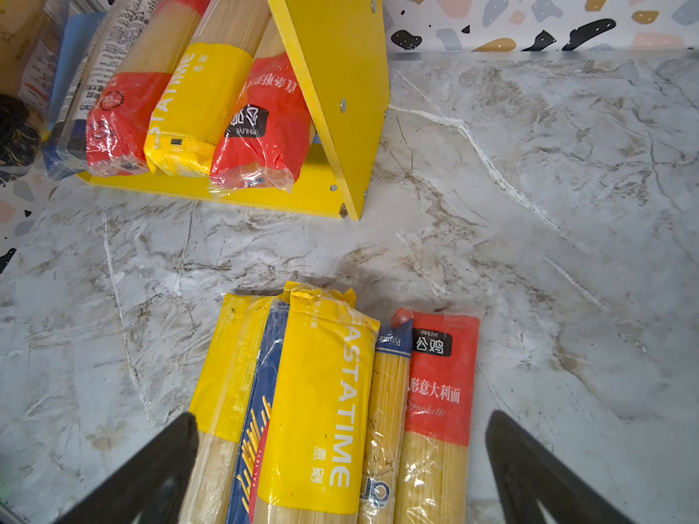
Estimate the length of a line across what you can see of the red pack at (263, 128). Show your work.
Physical size ~ 5.9 cm
Endpoints: (233, 116), (309, 146)
Size in pixels = sqrt((309 - 233)**2 + (146 - 116)**2) = 82 px
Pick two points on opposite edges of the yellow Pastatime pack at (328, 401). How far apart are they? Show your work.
Physical size ~ 7.8 cm
Endpoints: (275, 394), (367, 407)
Size in pixels = sqrt((367 - 275)**2 + (407 - 394)**2) = 93 px
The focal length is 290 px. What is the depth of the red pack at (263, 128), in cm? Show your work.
Depth = focal length * physical size / size in pixels = 290 * 5.9 / 82 = 20.9 cm
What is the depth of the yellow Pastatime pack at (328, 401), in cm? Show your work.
Depth = focal length * physical size / size in pixels = 290 * 7.8 / 93 = 24.3 cm
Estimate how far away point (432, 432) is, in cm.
25.2
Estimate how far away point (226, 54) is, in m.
0.278
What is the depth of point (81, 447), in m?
0.359
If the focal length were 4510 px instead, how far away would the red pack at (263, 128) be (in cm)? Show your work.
Depth = focal length * physical size / size in pixels = 4510 * 5.9 / 82 = 324.5 cm
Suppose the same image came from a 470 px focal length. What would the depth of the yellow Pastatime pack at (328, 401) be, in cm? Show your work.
Depth = focal length * physical size / size in pixels = 470 * 7.8 / 93 = 39.4 cm
